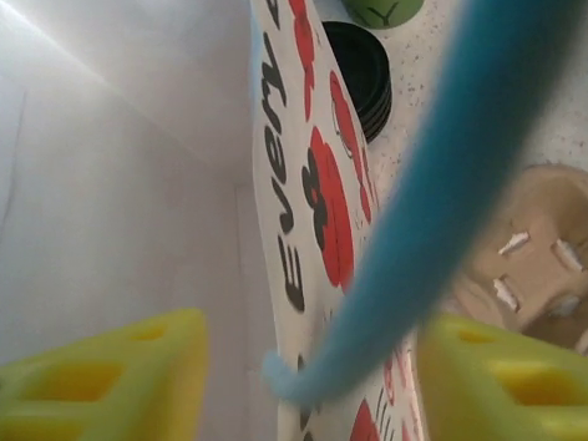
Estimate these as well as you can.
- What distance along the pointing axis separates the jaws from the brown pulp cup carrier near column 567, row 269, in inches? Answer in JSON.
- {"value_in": 6.6}
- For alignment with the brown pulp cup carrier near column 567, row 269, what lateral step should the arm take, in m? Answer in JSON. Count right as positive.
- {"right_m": 0.158}
